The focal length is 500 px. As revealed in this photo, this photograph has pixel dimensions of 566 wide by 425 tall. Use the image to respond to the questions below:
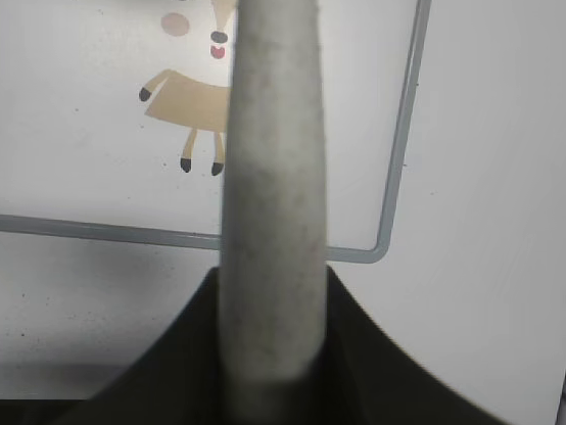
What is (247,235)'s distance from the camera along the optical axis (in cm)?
7.1

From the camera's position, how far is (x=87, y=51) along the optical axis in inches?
9.26

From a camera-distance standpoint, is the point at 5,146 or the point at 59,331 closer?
the point at 5,146

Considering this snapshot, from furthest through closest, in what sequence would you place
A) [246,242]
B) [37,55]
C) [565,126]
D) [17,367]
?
[565,126]
[17,367]
[37,55]
[246,242]

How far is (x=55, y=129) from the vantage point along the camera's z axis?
0.780 feet

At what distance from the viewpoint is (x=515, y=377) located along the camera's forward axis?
325 millimetres

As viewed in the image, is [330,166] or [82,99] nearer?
[82,99]

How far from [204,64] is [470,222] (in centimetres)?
17.8

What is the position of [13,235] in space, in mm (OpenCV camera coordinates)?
(-133, 11, 248)

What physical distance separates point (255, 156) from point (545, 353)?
1.064 feet

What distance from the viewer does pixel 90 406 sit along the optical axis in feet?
0.221

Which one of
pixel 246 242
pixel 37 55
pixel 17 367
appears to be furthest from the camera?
pixel 17 367

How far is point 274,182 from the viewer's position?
0.227ft

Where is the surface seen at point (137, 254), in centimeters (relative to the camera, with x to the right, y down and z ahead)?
(-7.6, 2.2, 26.2)

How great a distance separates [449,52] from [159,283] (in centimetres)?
20.2

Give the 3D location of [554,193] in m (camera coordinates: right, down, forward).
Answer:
(0.165, -0.012, 0.309)

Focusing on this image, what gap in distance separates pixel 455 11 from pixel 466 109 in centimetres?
5.4

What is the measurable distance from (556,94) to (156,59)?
0.750 ft

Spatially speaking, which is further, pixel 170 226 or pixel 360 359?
pixel 170 226

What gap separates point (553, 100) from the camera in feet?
0.979

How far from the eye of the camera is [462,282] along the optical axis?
1.004 feet

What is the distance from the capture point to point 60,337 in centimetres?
26.0
